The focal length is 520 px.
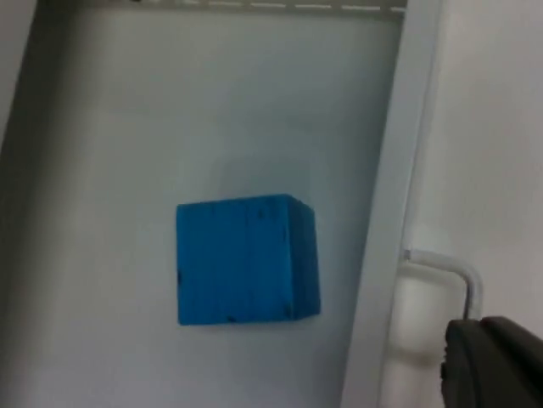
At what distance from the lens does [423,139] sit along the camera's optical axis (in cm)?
25.1

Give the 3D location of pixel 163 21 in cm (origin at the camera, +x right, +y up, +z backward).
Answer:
(-6.7, 11.6, -31.7)

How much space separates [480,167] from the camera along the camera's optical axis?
23.8 cm

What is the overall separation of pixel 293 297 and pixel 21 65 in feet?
0.53

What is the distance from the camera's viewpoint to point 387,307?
0.20 m

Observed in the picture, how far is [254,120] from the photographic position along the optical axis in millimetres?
292

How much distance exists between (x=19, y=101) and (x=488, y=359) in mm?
230

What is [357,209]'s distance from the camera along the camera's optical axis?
25.8 centimetres

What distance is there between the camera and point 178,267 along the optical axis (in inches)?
8.88

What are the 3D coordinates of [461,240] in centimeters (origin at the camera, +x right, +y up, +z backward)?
(8.4, -1.2, -23.6)

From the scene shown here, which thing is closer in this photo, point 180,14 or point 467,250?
point 467,250

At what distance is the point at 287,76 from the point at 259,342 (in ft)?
0.47

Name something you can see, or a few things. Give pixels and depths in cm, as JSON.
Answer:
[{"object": "handle", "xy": [441, 260], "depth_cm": 23.8}, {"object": "blue block", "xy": [247, 260], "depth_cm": 21.6}]

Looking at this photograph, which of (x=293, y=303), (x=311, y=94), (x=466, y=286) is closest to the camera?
(x=293, y=303)

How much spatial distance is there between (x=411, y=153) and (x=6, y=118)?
17.4cm

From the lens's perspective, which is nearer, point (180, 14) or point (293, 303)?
point (293, 303)

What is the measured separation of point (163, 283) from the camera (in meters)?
0.30

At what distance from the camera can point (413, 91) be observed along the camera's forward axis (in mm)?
207
